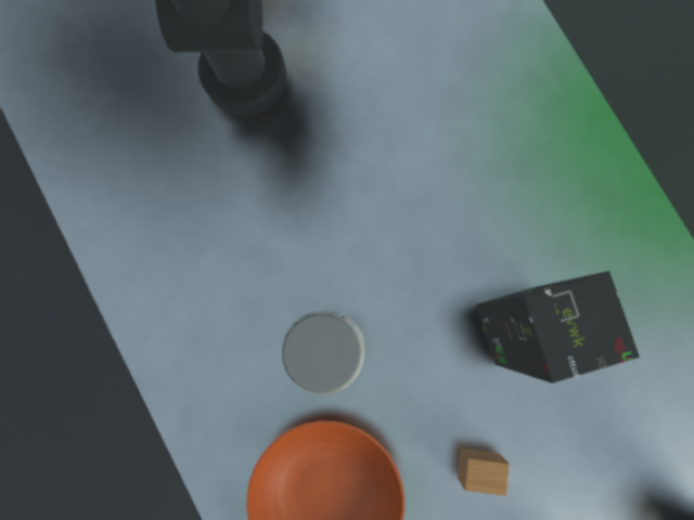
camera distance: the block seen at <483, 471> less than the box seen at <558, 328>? nope
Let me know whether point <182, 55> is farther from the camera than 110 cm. nope
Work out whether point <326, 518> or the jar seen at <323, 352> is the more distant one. point <326, 518>
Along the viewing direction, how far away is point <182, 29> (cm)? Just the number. 52.6
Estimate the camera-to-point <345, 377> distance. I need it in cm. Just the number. 52.1
